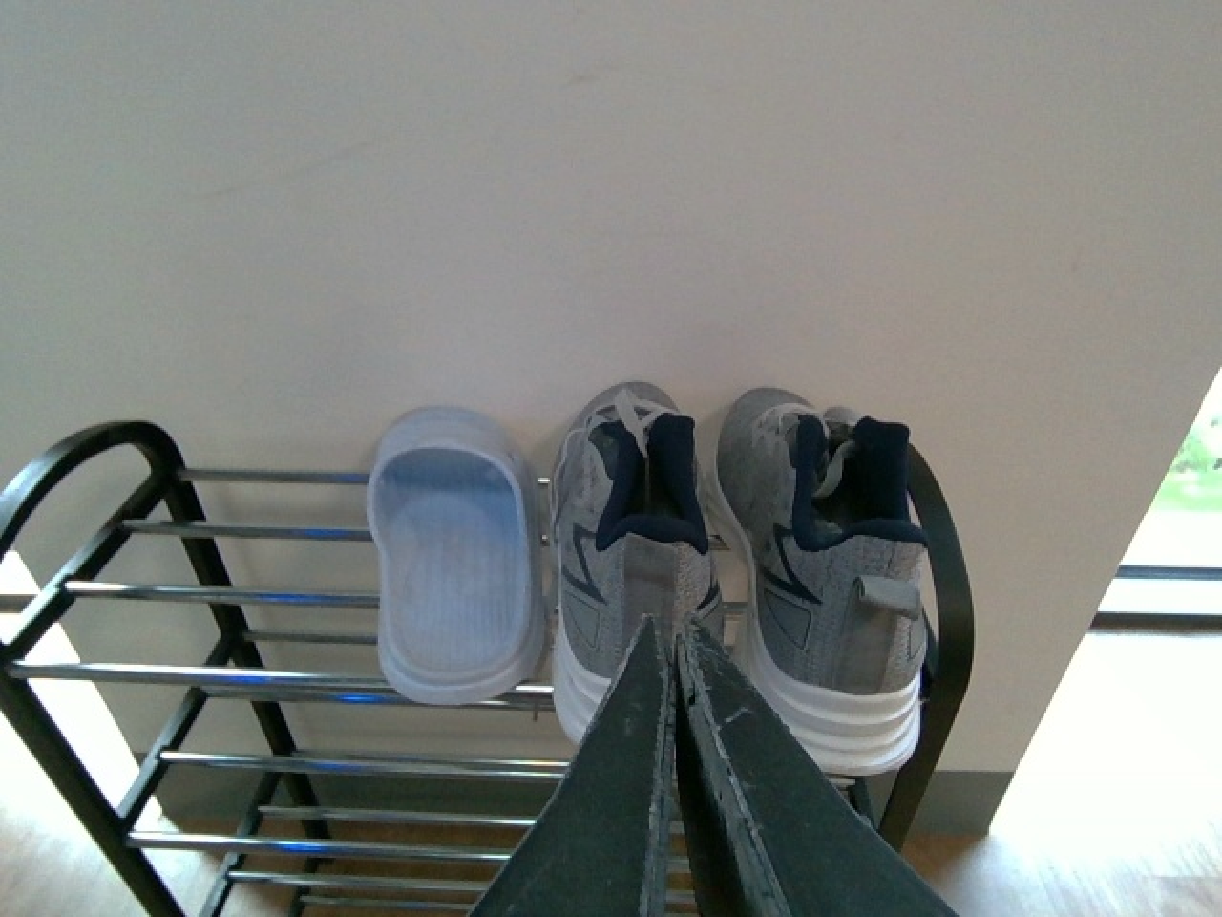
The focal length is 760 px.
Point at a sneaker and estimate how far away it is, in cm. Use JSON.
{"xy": [808, 495], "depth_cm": 34.0}
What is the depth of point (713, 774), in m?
0.07
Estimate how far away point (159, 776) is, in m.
0.55
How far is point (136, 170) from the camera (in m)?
0.44
